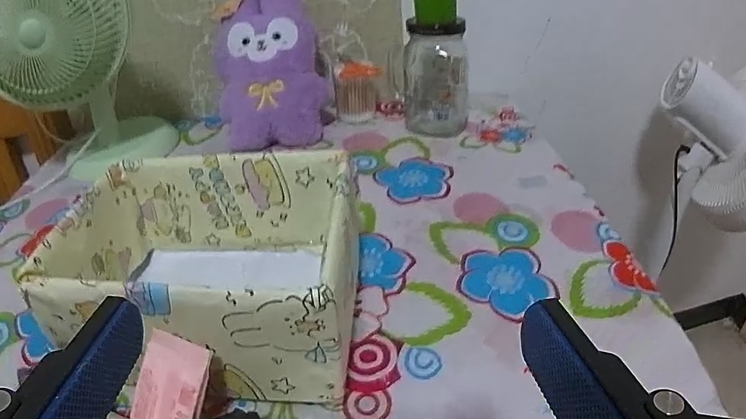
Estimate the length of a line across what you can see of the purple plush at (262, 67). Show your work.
True size ≈ 13.2 cm
Edges: (216, 72), (317, 63)
Apparent size = √((317 − 216)² + (72 − 63)²) = 101 px
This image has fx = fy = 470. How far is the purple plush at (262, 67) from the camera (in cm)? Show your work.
Distance from the camera = focal length × true size ÷ apparent size = 470 × 13.2 ÷ 101 = 61.4 cm
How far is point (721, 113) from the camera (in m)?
0.49
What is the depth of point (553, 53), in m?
0.65
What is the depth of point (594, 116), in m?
0.70
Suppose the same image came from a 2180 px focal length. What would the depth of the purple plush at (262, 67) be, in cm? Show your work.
Distance from the camera = focal length × true size ÷ apparent size = 2180 × 13.2 ÷ 101 = 284.9 cm
